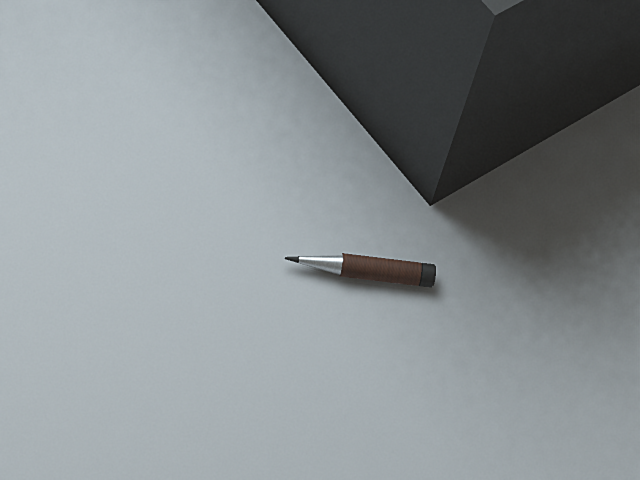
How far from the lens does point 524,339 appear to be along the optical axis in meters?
1.291

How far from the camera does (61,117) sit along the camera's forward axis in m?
1.335

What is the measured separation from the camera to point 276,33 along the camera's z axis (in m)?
1.398

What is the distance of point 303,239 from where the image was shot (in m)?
1.309

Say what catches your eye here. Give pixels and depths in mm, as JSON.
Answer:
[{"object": "marker", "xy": [372, 268], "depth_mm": 1286}]

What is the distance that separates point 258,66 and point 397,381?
26.9cm

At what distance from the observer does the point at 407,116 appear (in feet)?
4.272

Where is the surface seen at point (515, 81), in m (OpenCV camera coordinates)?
(0.130, -0.105, 1.255)

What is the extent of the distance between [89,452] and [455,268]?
289 mm

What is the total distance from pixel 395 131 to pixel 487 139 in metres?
0.067

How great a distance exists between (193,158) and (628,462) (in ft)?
1.204

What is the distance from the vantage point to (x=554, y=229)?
52.78 inches

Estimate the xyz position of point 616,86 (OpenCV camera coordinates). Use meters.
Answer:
(0.218, -0.113, 1.388)

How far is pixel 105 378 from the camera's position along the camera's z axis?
1234 mm

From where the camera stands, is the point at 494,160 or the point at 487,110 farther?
the point at 494,160

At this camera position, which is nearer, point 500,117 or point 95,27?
point 500,117

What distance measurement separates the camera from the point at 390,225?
52.14 inches

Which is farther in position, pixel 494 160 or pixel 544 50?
pixel 494 160
